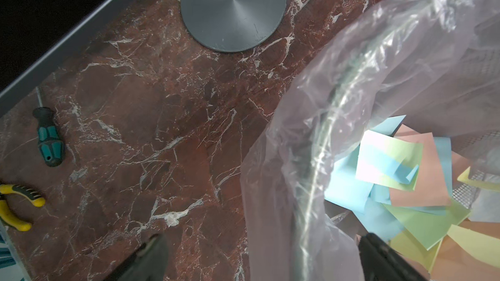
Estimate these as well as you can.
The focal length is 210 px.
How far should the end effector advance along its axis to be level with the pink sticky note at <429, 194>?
9.7 cm from the fingertips.
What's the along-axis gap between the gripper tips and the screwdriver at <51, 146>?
It's 22.9 cm.
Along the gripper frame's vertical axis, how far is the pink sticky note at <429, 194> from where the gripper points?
The gripper should go 6.9 cm down.
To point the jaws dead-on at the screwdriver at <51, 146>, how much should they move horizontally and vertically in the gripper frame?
The sideways and vertical offset from the gripper's axis to the screwdriver at <51, 146> is 34.7 cm left and 10.0 cm down.
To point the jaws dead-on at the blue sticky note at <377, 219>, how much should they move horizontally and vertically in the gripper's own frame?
The gripper should go 13.0 cm right and 11.3 cm down.
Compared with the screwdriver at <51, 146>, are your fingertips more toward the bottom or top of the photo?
The fingertips are closer to the bottom edge than the screwdriver at <51, 146>.
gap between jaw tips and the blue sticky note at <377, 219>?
Distance is 20.2 cm.
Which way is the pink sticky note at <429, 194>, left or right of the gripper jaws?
My answer: right.
